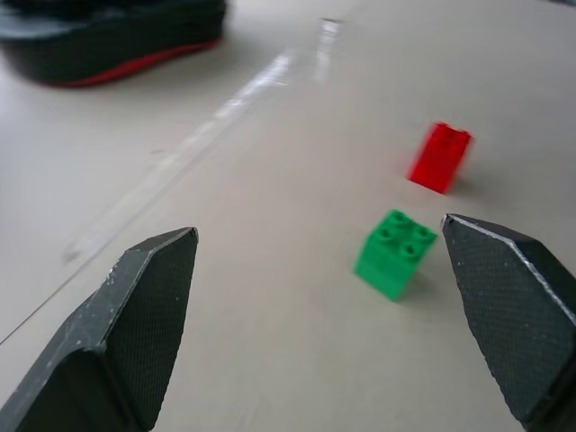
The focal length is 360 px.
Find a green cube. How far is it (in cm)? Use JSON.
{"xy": [395, 253], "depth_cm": 19.1}
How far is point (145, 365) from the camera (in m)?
0.07
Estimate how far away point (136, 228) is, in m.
0.24
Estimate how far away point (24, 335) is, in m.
0.19
